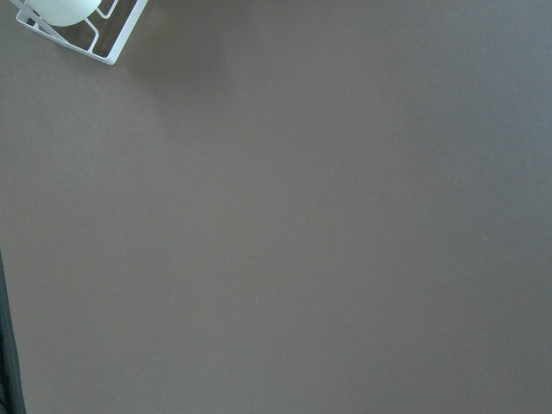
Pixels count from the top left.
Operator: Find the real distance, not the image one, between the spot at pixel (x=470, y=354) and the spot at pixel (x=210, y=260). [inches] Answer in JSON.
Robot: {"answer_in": 10.3}
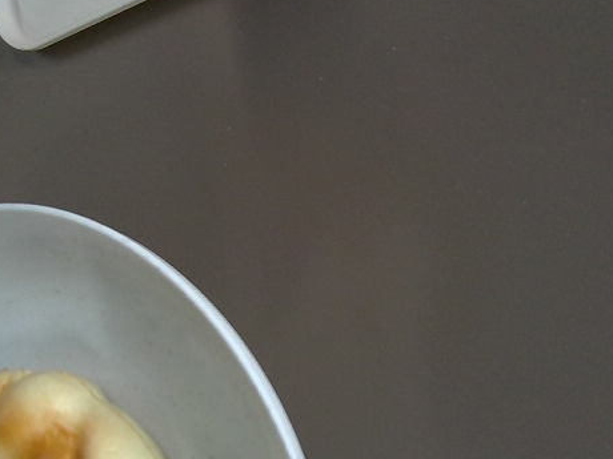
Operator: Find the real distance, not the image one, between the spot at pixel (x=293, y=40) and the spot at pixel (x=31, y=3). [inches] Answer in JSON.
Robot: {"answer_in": 7.8}
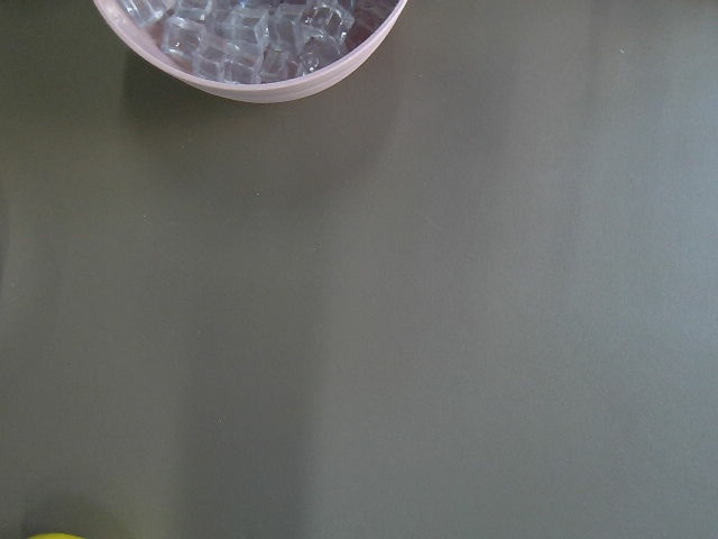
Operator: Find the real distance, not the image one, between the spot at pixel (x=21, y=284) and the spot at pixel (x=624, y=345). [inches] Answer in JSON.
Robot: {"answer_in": 17.0}
